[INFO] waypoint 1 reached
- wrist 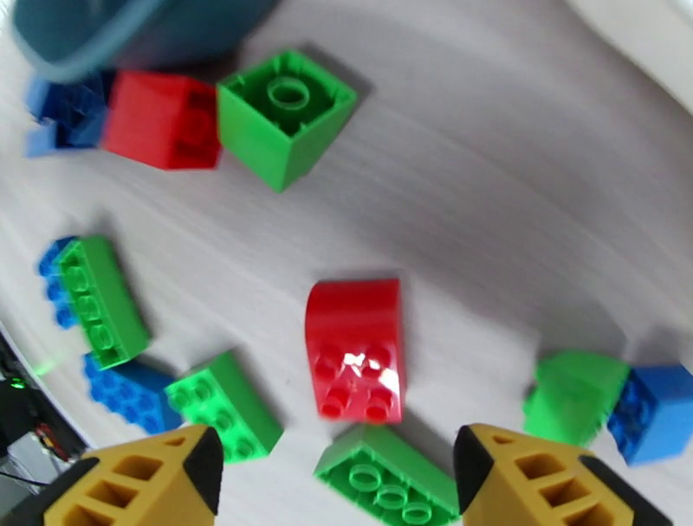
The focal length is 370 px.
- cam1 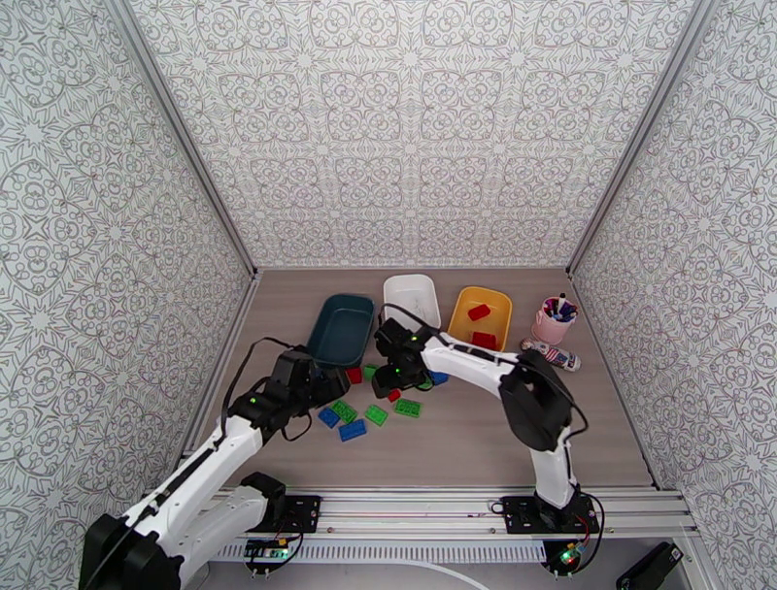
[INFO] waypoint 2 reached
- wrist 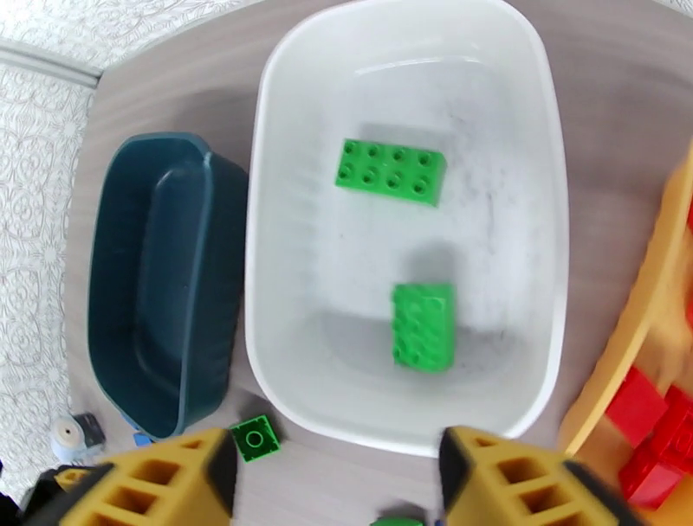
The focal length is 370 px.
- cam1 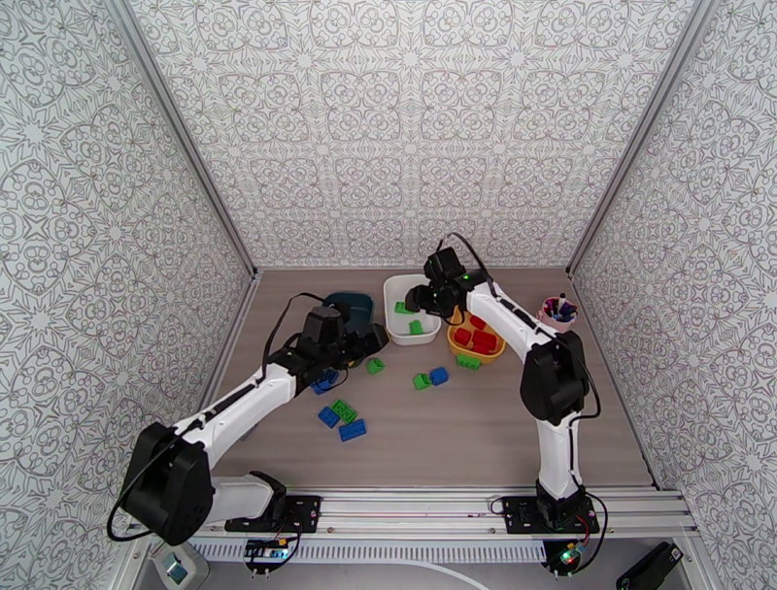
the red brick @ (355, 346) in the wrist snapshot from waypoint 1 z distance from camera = 0.114 m.
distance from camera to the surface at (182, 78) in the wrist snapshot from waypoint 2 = 0.328 m.
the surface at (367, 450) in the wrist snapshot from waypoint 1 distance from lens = 0.122 m.
